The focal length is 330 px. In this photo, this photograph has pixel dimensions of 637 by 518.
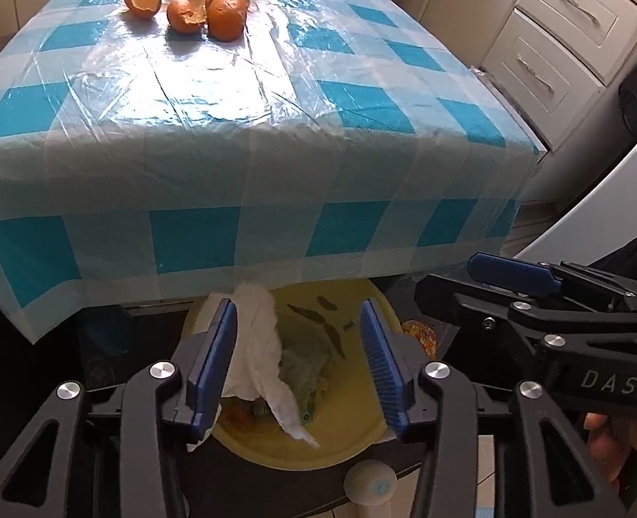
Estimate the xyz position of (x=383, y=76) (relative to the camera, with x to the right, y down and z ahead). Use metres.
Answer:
(0.054, -0.144, 0.230)

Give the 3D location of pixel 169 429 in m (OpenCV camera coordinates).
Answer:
(-0.034, 0.041, 0.064)

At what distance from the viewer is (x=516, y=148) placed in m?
0.247

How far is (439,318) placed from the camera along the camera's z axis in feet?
0.423

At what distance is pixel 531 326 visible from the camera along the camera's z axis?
9.8cm

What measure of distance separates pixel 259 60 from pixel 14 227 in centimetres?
19.4

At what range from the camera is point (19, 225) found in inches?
5.02

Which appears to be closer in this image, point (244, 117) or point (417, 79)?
point (244, 117)

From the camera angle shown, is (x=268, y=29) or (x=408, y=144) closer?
(x=408, y=144)

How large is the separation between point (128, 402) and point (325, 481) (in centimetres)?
50.3

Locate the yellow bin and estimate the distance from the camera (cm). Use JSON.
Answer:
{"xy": [352, 433], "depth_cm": 28.8}

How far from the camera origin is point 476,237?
0.326m

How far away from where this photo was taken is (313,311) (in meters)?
0.428

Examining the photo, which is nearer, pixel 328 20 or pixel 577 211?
pixel 328 20

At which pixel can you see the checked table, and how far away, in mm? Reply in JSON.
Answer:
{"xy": [245, 102], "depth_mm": 165}

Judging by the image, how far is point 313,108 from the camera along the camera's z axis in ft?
0.582

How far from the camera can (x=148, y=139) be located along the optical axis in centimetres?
13.4

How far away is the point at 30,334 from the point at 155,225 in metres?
0.114

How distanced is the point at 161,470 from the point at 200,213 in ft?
0.497

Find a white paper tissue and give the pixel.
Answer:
[253, 347]
